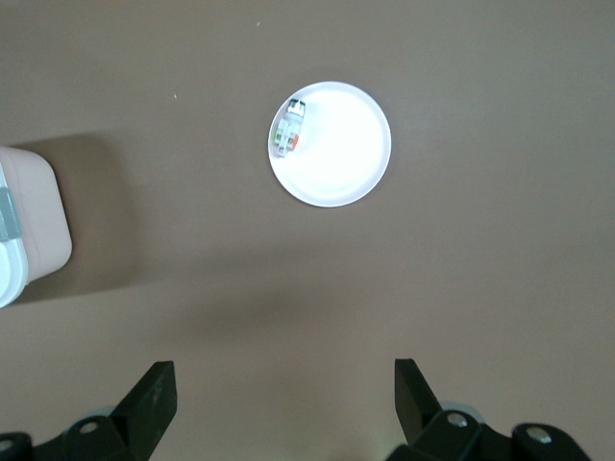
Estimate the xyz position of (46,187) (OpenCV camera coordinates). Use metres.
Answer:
(-0.399, -0.067, 0.558)

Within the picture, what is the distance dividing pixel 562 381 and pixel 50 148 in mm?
925

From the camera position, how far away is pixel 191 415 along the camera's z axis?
0.647 meters

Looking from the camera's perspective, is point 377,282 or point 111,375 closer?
point 377,282

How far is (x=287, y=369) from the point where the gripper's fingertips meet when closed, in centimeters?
49.9

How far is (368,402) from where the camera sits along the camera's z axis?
63.3 centimetres

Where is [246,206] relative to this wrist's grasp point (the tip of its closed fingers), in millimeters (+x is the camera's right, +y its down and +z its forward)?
(-90, -100, 432)

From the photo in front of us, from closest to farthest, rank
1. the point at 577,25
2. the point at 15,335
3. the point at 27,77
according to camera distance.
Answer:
the point at 577,25, the point at 27,77, the point at 15,335

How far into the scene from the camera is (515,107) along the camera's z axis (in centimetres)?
55.8

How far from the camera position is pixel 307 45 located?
0.560 meters

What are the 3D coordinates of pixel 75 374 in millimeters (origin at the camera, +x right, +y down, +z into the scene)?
(-412, 250, 648)

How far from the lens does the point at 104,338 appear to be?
0.637 m

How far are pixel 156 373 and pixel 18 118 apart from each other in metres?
0.656

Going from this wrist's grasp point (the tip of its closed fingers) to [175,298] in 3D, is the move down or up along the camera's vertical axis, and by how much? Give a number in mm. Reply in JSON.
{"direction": "down", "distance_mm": 51}

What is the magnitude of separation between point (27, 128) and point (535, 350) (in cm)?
90.3

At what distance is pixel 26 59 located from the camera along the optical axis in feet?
1.901

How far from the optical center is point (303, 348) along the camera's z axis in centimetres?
62.4

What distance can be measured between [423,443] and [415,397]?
0.085 feet

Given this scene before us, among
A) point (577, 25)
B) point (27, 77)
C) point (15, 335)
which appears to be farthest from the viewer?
point (15, 335)

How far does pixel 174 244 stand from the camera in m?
0.609

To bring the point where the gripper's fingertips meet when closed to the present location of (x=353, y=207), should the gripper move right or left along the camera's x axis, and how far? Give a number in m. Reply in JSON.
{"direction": "right", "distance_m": 0.079}

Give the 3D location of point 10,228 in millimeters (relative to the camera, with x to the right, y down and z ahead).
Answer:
(-370, -5, 455)

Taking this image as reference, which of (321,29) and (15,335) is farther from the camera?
(15,335)

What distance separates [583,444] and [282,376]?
0.522 meters

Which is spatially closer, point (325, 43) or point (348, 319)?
point (325, 43)

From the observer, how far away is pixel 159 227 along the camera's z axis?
0.606 metres

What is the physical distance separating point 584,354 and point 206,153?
2.289 ft
